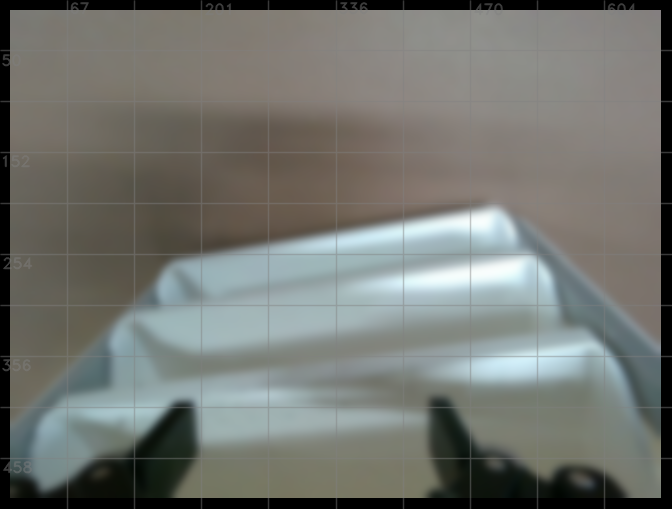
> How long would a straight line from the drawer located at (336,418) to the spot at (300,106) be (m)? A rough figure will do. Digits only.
0.20
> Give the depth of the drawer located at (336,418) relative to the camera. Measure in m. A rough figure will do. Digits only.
0.17
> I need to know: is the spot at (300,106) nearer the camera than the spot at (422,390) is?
No
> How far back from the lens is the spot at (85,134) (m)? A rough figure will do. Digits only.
0.28
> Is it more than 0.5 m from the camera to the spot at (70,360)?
No
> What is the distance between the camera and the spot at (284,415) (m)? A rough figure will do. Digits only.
0.17
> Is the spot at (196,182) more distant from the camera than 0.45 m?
No
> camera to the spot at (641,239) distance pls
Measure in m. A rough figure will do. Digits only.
0.29
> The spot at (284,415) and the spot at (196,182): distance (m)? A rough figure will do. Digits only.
0.19
